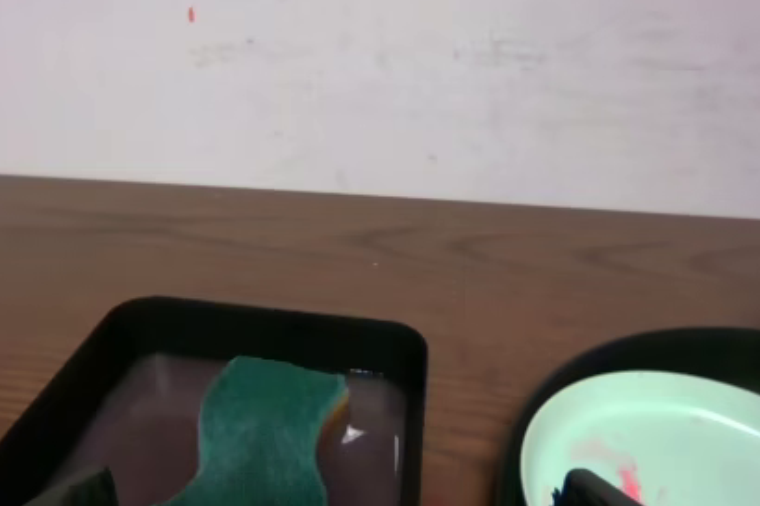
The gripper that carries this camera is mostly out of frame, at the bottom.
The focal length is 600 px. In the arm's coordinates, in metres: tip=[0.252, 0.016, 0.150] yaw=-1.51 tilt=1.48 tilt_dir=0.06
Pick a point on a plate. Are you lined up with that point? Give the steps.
Plate: at (738, 469)
Spot straight below the gripper: below the image
Gap right in the image ≈ 0.210 m
Gap up in the image ≈ 0.148 m
Image right, in the arm's axes = (cos(yaw), sin(yaw)) = (cos(-1.51), sin(-1.51)) = (0.061, -0.998)
Image up, in the arm's axes = (-sin(yaw), cos(yaw)) = (0.998, 0.061)
Move = gap right × image right + gap up × image up = 0.210 × (0.061, -0.998) + 0.148 × (0.998, 0.061) = (0.161, -0.201) m
Target = tip + move = (0.252, 0.016) + (0.161, -0.201) = (0.413, -0.185) m
Distance to move = √(0.161² + (-0.201)²) = 0.258 m
Lined up (within 0.02 m)? 0.258 ≥ 0.02, so no
